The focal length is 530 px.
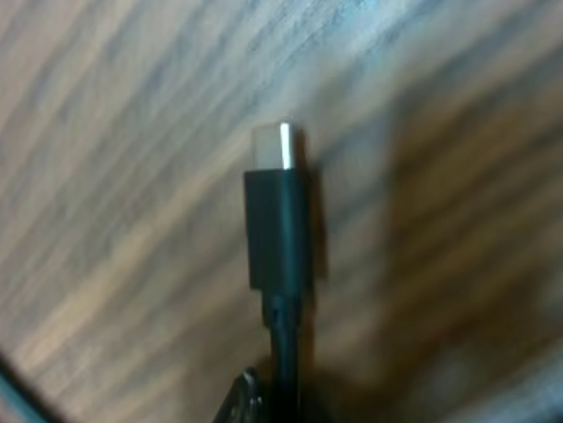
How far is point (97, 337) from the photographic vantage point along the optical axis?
108 mm

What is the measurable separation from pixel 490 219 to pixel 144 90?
0.06 metres

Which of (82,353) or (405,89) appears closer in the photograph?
(405,89)

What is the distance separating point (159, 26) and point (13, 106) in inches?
1.34

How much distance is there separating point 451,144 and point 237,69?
0.04 m

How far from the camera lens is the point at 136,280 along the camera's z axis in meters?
0.10

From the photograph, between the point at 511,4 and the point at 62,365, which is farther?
the point at 62,365

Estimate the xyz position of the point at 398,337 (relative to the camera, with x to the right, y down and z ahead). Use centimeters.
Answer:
(2.1, 2.2, 9.3)

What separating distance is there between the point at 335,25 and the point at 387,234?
0.04 m

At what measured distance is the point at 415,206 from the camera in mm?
88

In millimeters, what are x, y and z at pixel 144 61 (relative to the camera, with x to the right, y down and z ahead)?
(-24, -27, 95)

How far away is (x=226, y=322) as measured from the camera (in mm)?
100

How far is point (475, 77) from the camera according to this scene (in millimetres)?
82

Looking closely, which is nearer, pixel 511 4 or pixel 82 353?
pixel 511 4

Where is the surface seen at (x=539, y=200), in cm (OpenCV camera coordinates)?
(4.1, -0.2, 8.3)

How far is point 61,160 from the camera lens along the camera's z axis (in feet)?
0.34

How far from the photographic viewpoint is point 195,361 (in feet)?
0.34

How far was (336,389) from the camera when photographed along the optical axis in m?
0.10

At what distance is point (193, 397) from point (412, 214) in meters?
0.06

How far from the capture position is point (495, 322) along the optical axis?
8.8cm
